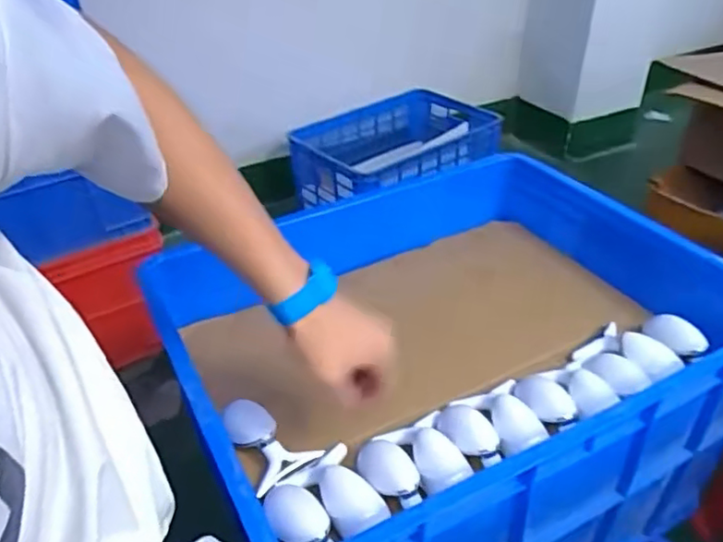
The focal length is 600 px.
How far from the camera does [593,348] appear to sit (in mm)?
688

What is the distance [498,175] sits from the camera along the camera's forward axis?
91.0 centimetres

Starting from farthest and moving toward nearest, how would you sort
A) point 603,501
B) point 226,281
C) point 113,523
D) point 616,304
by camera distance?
point 226,281 → point 616,304 → point 603,501 → point 113,523

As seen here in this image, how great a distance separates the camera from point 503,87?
2109mm

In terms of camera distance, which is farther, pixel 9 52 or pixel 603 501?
pixel 603 501

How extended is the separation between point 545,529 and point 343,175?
4.415ft

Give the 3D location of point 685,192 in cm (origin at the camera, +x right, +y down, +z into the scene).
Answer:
(68.8, -16.1, 127.1)

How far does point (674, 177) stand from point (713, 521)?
28.04 inches

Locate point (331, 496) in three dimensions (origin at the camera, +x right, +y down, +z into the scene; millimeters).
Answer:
(-27, 209, 534)

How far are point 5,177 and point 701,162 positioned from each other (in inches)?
52.98

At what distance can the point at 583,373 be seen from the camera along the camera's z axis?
2.087 feet

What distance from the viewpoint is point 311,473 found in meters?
0.568

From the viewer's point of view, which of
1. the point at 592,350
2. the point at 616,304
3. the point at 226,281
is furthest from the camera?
the point at 226,281

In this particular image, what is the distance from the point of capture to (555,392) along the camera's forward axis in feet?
2.010

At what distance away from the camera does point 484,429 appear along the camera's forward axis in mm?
576

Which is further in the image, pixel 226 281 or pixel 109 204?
pixel 109 204

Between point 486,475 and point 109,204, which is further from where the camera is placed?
point 109,204

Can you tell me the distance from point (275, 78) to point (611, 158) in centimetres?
122.0

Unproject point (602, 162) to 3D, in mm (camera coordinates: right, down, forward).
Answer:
(880, -386, 2212)

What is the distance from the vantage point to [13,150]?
0.836 ft

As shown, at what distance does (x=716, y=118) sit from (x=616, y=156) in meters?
1.039

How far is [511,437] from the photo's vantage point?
1.924ft

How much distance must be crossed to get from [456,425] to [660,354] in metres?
0.246
